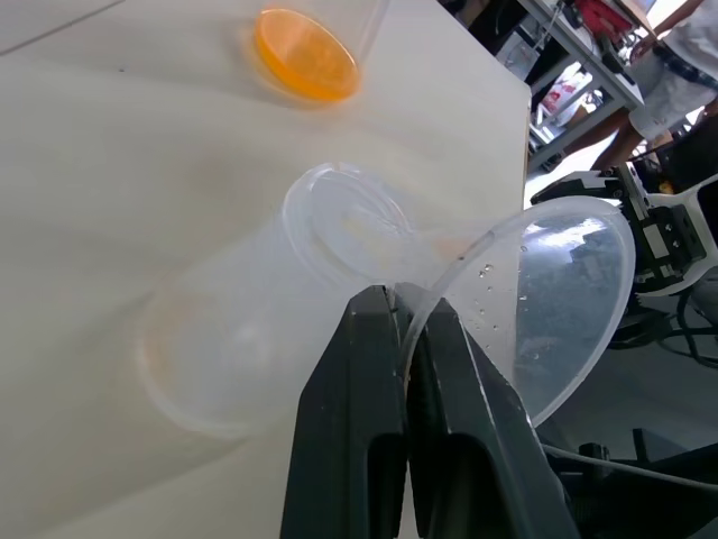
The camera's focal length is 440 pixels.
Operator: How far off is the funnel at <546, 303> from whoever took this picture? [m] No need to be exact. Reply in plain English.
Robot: From the lens, the funnel at <546, 303> is about 0.13 metres away.
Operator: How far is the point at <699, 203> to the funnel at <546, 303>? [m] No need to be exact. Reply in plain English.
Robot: The distance separating the point at <699, 203> and the funnel at <546, 303> is roughly 0.23 metres.
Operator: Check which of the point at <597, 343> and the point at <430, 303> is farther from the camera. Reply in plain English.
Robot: Of the point at <597, 343> and the point at <430, 303>, the one with the larger depth is the point at <597, 343>.
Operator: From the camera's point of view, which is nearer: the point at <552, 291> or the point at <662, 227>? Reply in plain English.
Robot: Weighing the point at <552, 291> against the point at <662, 227> for camera distance, the nearer is the point at <552, 291>.
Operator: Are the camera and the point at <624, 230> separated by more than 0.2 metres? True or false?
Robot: false
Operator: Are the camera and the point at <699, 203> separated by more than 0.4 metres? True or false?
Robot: false
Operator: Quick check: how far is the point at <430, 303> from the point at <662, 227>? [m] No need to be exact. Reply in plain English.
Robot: From the point at <430, 303> to the point at <662, 227> it is 0.28 metres.
